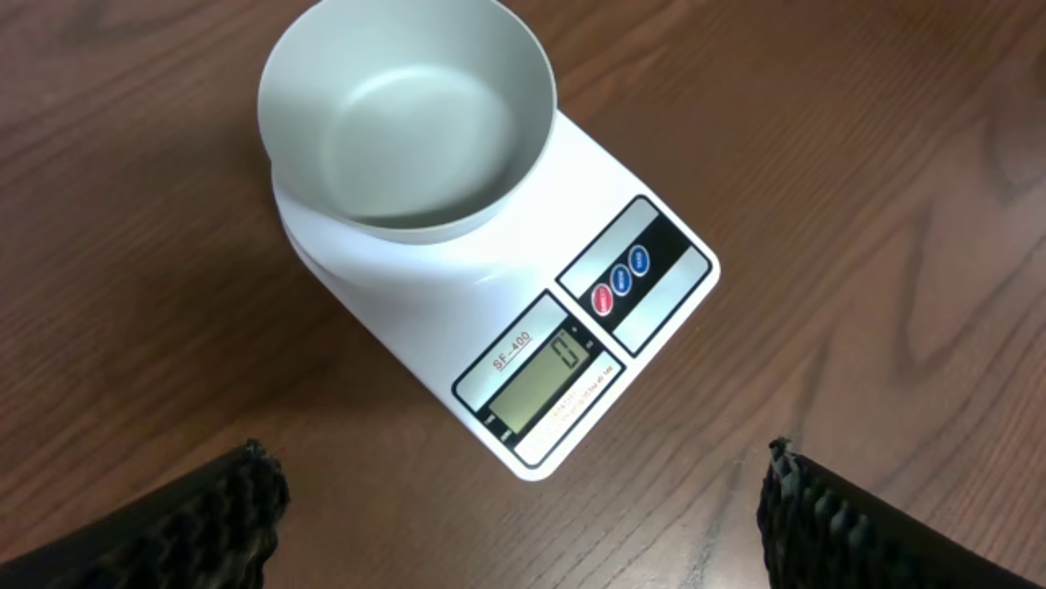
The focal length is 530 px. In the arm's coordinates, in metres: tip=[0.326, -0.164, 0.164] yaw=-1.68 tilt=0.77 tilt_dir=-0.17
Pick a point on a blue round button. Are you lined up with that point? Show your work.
Blue round button: at (638, 254)
Spot straight below the gripper: (504, 471)
Gap right in the image ≈ 0.066 m
Gap up in the image ≈ 0.107 m
Image right, in the arm's axes = (cos(yaw), sin(yaw)) = (cos(-1.68), sin(-1.68)) = (-0.109, -0.994)
Image up, in the arm's axes = (-sin(yaw), cos(yaw)) = (0.994, -0.109)
Move = gap right × image right + gap up × image up = 0.066 × (-0.109, -0.994) + 0.107 × (0.994, -0.109) = (0.099, -0.077) m
Goal = tip + move = (0.326, -0.164) + (0.099, -0.077) = (0.425, -0.241) m
Length of the move = √(0.099² + (-0.077)²) = 0.125 m
Lined up (within 0.02 m)? 0.125 ≥ 0.02, so no
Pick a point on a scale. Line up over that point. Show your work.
Scale: at (528, 311)
Spot straight below the gripper: (504, 471)
Gap right in the image ≈ 0.010 m
Gap up in the image ≈ 0.075 m
Image right, in the arm's axes = (cos(yaw), sin(yaw)) = (cos(-1.68), sin(-1.68)) = (-0.109, -0.994)
Image up, in the arm's axes = (-sin(yaw), cos(yaw)) = (0.994, -0.109)
Move = gap right × image right + gap up × image up = 0.010 × (-0.109, -0.994) + 0.075 × (0.994, -0.109) = (0.073, -0.018) m
Goal = tip + move = (0.326, -0.164) + (0.073, -0.018) = (0.399, -0.182) m
Length of the move = √(0.073² + (-0.018)²) = 0.075 m
Lined up before moving (within 0.02 m)? 0.075 ≥ 0.02, so no
